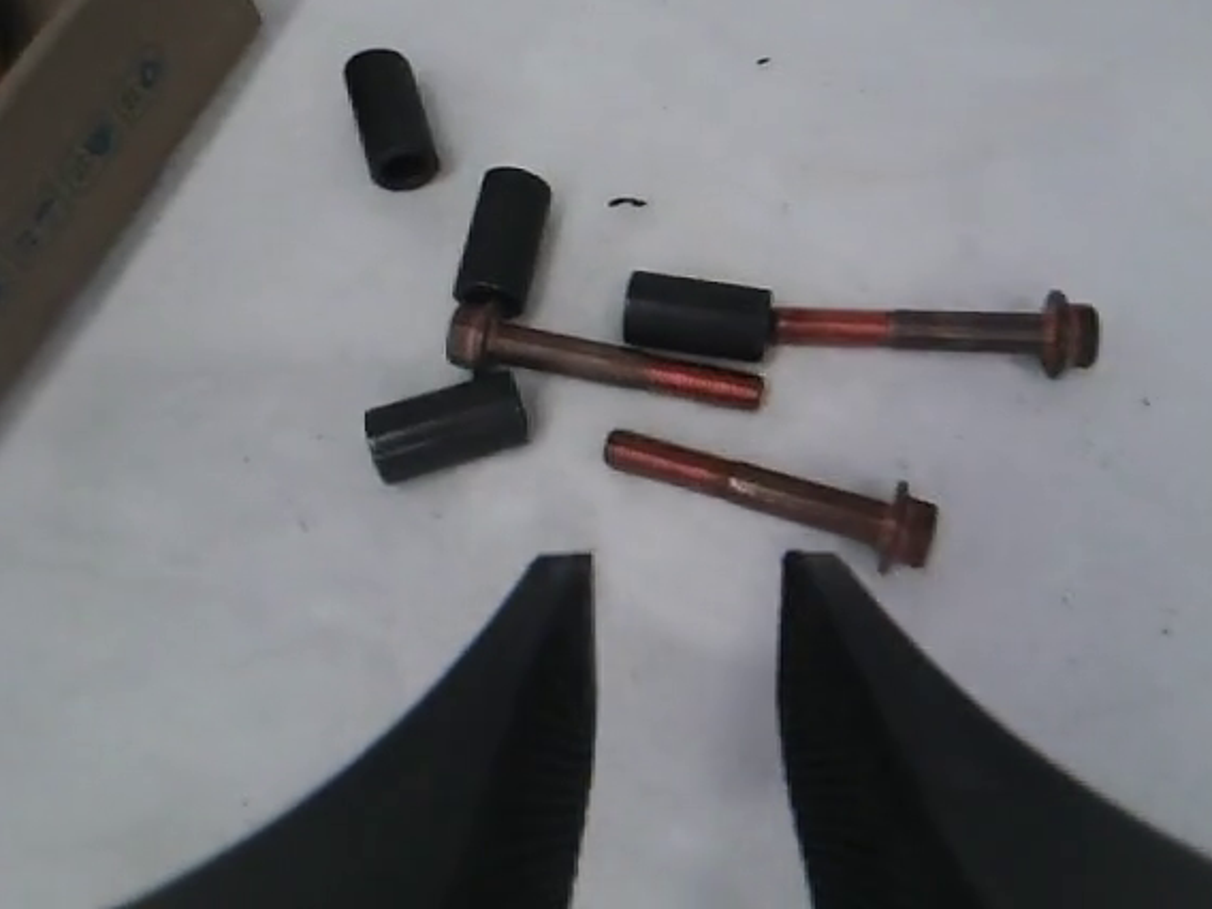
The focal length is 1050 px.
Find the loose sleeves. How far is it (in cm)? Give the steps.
Pixel: (442, 425)
Opposite edges: (371, 448), (524, 401)
Size in the image = √((524 − 371)² + (448 − 401)²) = 160 px
Physical size ≈ 3.4 cm
Depth = focal length × physical size / size in the image = 1050 × 3.4 / 160 = 22.3 cm
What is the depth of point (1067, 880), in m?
0.060
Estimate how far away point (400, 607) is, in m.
0.230
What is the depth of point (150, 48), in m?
0.257
